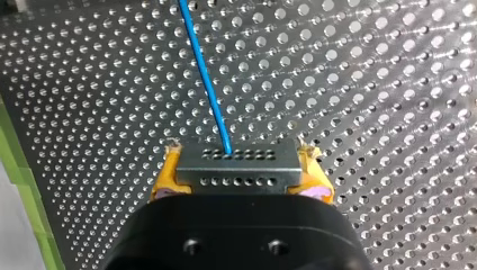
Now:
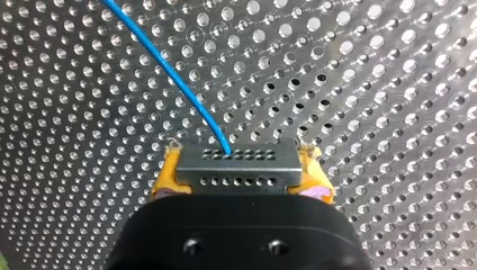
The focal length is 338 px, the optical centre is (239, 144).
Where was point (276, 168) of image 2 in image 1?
moved
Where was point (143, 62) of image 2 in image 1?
hidden
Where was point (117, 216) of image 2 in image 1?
out of view
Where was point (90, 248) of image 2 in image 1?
out of view
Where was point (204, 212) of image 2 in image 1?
on the gripper
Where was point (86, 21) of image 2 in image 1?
hidden
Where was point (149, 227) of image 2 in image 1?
on the gripper
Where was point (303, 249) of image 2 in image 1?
on the gripper
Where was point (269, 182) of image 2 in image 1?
moved
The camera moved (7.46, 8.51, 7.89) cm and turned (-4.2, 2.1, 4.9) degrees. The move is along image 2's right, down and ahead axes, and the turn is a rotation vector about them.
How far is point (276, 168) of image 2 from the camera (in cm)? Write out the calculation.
Same point in image 1: it moved, so can't triangulate
Depth by eye ≈ 11.2 cm
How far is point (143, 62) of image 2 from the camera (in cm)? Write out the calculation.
Same point in image 1: hidden, so can't triangulate
Depth by eye ≈ 28.9 cm
